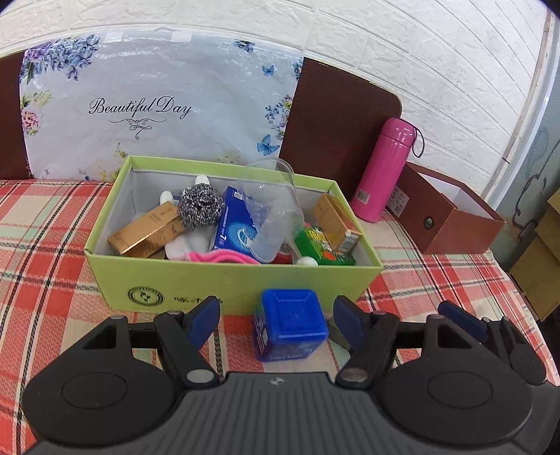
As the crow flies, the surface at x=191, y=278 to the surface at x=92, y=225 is 207 millimetres.
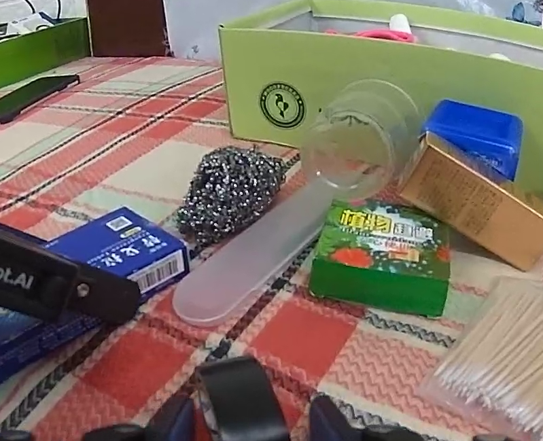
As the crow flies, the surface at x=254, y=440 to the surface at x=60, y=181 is 286 millimetres.
